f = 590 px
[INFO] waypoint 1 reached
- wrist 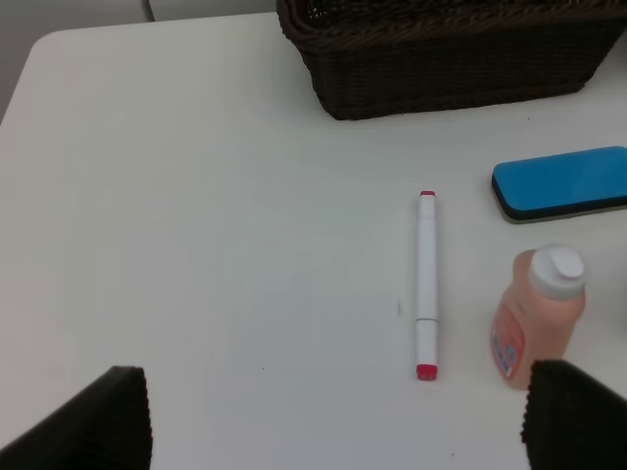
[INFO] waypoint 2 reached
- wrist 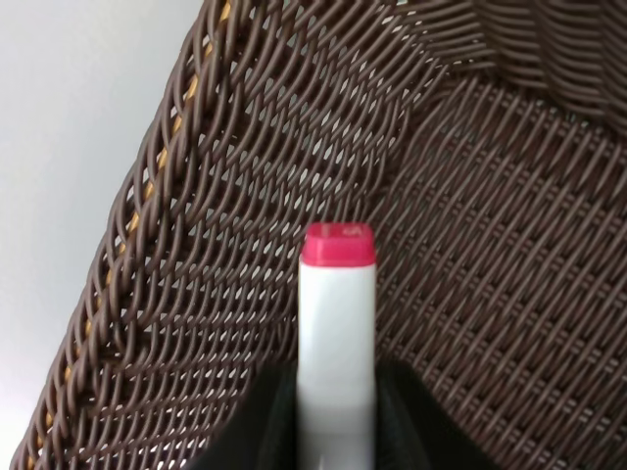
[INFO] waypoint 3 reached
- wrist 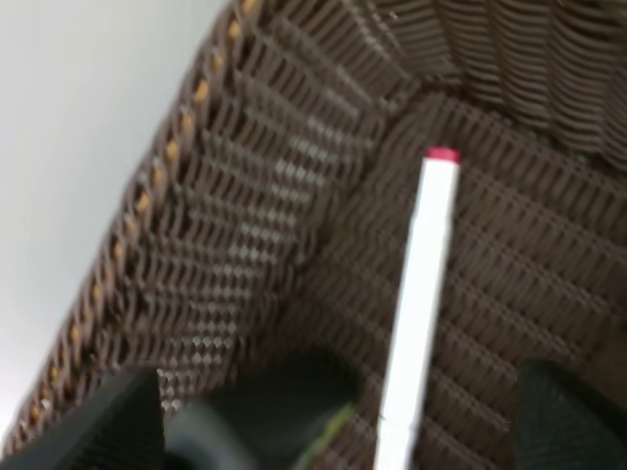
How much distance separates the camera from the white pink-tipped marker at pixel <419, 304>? 9.8 inches.
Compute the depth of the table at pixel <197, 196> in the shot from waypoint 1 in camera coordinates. 19.2 inches.
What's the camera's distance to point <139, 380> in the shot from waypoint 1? 4.7 inches.
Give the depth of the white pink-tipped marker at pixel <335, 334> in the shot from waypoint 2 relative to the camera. 4.2 inches.
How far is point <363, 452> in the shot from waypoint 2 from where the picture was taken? 4.3 inches.
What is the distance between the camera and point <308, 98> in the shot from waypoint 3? 9.6 inches.
